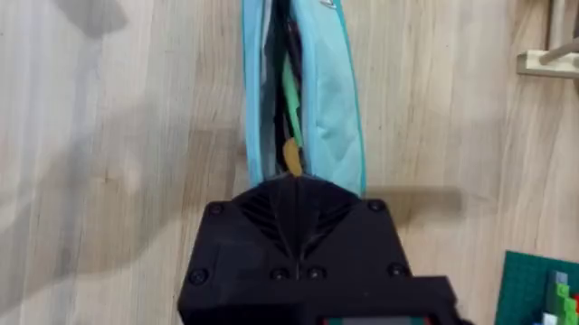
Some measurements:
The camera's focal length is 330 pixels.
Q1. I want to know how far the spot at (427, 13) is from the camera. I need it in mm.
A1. Close to 288 millimeters.

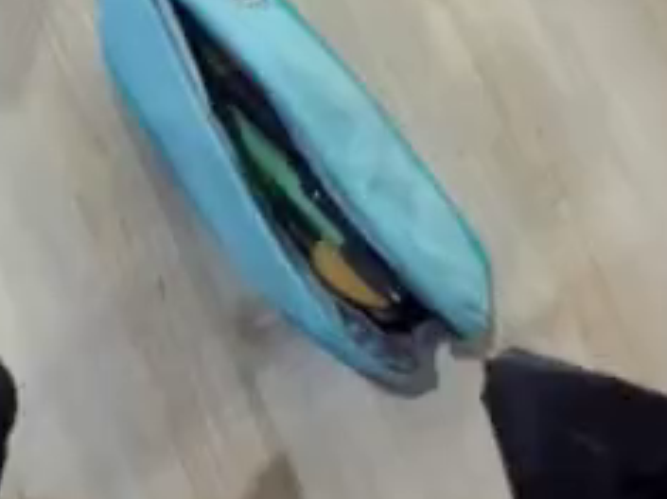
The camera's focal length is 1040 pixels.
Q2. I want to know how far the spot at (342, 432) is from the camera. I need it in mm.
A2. Close to 455 millimeters.

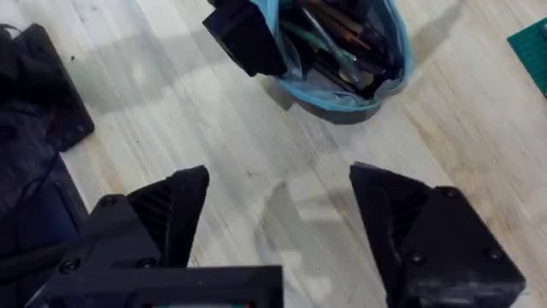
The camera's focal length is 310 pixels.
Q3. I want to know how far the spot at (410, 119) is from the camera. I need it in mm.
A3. Close to 390 millimeters.

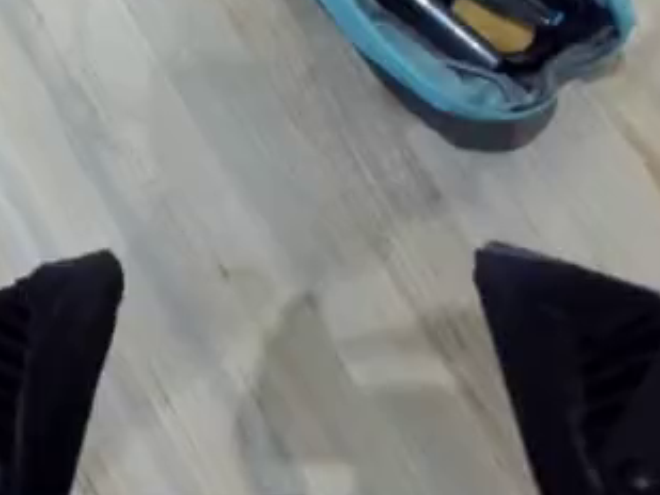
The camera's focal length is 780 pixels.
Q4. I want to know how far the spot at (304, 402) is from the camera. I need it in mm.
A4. Close to 414 millimeters.

